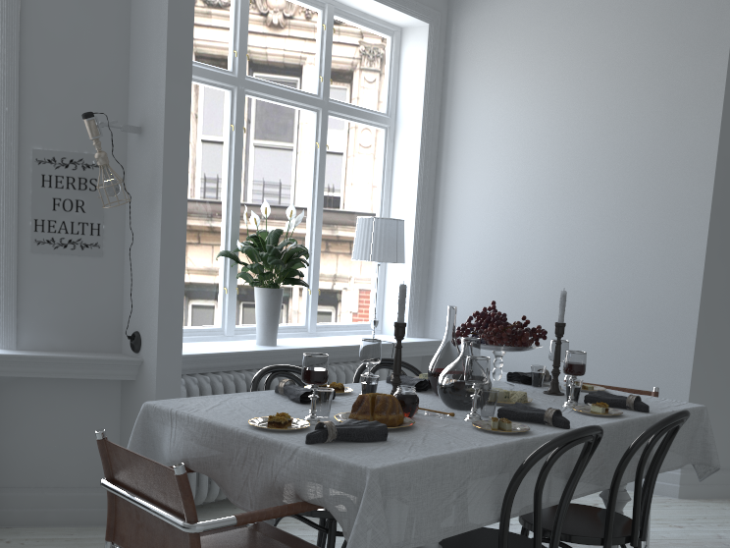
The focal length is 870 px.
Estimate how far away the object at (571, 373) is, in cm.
331.8
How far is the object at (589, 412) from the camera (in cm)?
321.6
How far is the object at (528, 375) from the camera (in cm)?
397.6
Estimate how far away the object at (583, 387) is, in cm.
383.5
